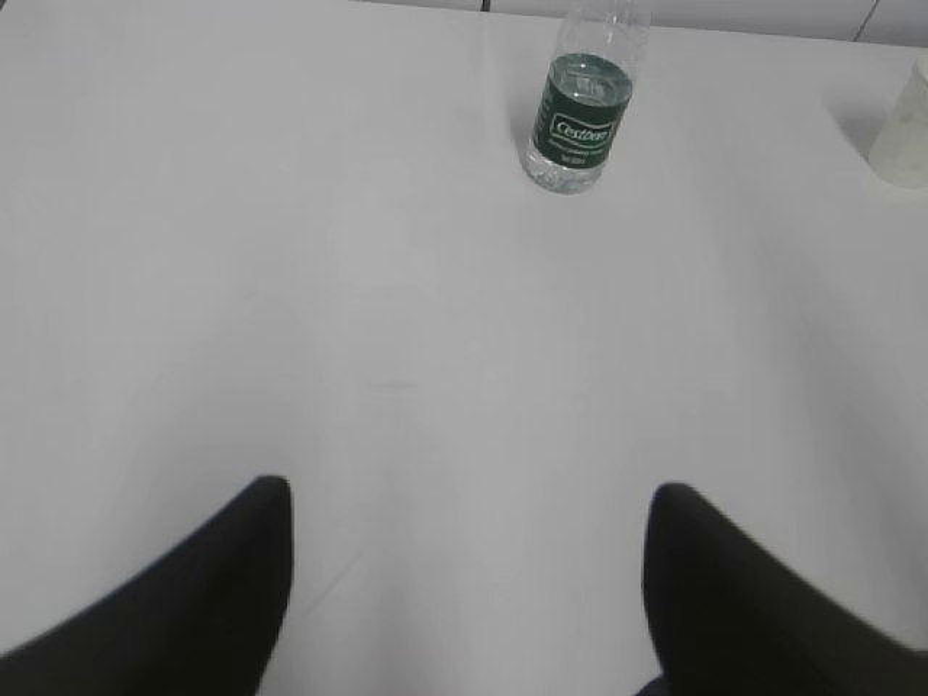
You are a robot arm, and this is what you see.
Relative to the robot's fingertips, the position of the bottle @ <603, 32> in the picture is higher.
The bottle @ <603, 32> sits 395 mm from the gripper's fingertips.
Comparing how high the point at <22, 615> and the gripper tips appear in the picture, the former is lower.
